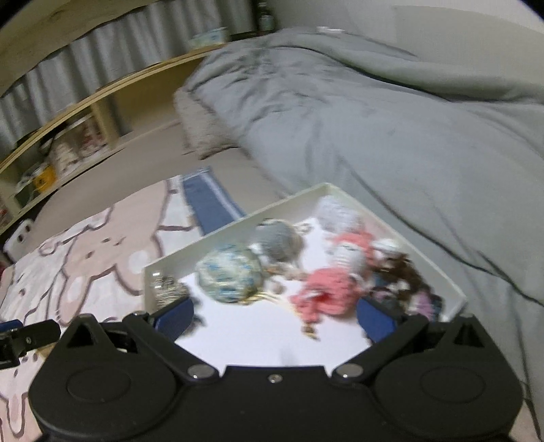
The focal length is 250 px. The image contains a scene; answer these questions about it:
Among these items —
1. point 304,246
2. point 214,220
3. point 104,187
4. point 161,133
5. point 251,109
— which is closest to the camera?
point 304,246

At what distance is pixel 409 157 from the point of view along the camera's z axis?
11.22 inches

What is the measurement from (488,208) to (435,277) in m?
0.096

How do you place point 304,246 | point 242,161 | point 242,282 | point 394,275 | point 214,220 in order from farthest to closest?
point 242,161 → point 214,220 → point 304,246 → point 242,282 → point 394,275

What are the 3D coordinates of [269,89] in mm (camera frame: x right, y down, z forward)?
(-25, -396, 603)

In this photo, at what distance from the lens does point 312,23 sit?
2.872ft

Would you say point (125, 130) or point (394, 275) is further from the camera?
point (125, 130)

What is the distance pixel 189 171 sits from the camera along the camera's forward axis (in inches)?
26.86

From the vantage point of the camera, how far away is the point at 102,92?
2.450 feet

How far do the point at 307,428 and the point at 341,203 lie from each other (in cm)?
33.7

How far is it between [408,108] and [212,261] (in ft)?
1.323

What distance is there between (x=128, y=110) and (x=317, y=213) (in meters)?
1.265

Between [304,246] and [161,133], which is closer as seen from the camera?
[304,246]

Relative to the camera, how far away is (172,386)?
4.7 cm

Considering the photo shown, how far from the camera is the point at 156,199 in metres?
0.535

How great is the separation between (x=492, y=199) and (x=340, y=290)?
196mm

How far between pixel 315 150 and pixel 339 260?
231 mm

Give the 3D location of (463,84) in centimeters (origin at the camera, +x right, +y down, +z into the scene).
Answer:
(39.1, -31.9, 35.3)

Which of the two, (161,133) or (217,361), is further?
(161,133)

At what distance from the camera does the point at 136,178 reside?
0.723 meters

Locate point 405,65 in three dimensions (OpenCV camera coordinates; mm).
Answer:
(298, -398, 437)

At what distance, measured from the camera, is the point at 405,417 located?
0.036 meters

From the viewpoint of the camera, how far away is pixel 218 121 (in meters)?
0.725
